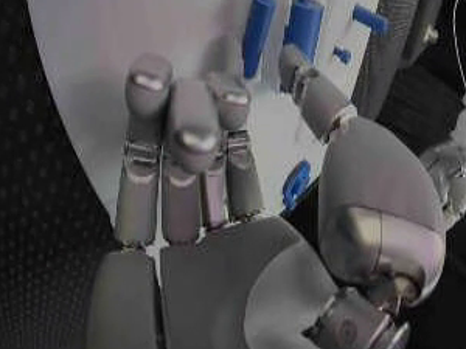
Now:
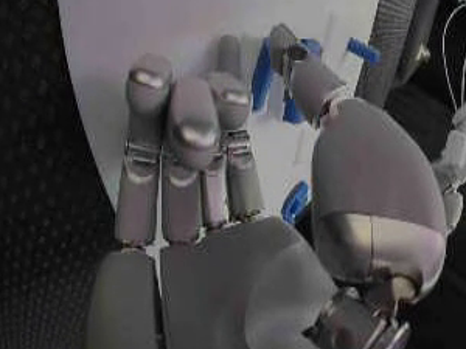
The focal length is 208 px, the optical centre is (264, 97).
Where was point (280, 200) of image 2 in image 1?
[280, 182]
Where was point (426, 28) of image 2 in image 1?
[434, 8]
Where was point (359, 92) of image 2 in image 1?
[366, 66]
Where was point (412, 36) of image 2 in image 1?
[420, 13]
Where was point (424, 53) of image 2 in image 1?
[432, 34]
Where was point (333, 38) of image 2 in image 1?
[337, 2]
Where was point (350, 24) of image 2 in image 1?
out of view
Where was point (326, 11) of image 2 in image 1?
out of view
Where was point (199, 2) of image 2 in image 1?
out of view
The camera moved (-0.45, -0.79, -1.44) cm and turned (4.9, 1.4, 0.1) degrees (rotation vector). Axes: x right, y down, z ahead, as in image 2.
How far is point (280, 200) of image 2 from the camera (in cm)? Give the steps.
In image 1: (280, 182)
Lens distortion: too large to triangulate
Estimated depth: about 30.6 cm
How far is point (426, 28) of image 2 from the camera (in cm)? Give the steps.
In image 1: (434, 8)
Lens distortion: too large to triangulate
Estimated depth: about 118.8 cm
